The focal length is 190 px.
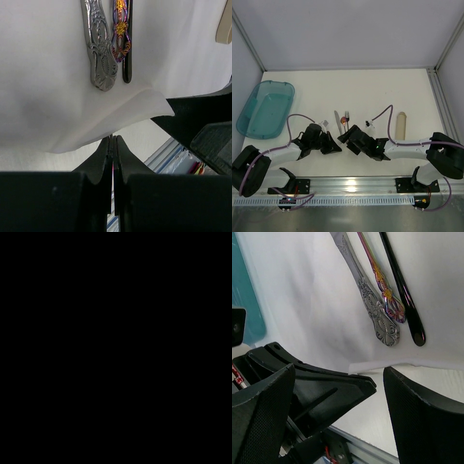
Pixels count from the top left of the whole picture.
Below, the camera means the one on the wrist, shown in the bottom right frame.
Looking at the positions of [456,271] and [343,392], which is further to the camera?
[343,392]

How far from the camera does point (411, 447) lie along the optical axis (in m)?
0.093

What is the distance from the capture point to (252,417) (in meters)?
0.079

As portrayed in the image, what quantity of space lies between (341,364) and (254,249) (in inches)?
10.60

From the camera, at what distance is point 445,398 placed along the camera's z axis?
8.9 cm

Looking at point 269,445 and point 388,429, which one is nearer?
point 269,445

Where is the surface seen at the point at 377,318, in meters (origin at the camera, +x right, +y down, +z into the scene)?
(0.027, -0.028, 0.177)

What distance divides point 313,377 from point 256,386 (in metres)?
0.078

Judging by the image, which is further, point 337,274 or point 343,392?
point 337,274

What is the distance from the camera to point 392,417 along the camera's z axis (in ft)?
0.425

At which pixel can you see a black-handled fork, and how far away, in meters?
(404,304), 0.152 meters

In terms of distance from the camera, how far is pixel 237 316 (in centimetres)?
19.0

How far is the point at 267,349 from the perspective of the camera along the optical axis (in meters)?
0.190

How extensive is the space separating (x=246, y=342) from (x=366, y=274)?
1.184 feet

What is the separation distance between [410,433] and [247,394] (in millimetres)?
81

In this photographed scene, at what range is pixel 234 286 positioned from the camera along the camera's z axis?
389mm

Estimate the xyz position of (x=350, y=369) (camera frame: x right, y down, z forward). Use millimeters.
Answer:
(3, 28, 245)

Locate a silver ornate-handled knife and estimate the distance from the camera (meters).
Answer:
[373, 311], 0.179 meters

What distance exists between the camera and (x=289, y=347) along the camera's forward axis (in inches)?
14.79
